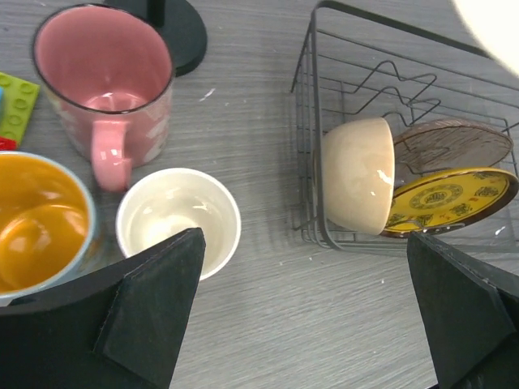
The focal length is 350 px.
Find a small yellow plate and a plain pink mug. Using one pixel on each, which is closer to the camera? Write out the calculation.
Small yellow plate: at (455, 196), depth ≈ 36.5 cm
Plain pink mug: at (101, 53), depth ≈ 27.5 cm
Depths: 27.5 < 36.5
Closer to the camera: plain pink mug
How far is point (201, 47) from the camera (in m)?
0.390
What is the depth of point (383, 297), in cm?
40.6
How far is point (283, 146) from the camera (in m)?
0.410
